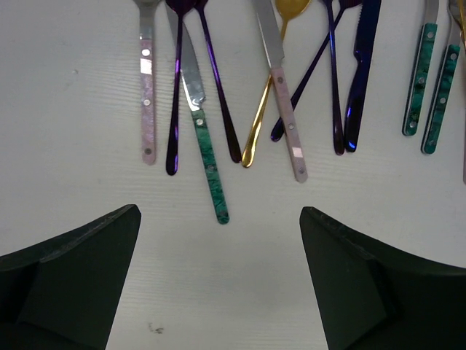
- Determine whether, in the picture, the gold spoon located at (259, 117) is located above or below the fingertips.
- above
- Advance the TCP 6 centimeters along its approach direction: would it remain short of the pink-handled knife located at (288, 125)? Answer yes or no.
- yes
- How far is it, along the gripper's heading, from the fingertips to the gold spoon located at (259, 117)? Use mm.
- 148 millimeters
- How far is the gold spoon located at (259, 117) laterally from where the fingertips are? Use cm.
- 3.4 centimeters right
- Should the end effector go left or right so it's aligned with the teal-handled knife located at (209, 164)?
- left
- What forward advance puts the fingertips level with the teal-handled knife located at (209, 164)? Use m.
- 0.106 meters
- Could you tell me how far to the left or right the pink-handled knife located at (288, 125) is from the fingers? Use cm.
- 6.3 centimeters right
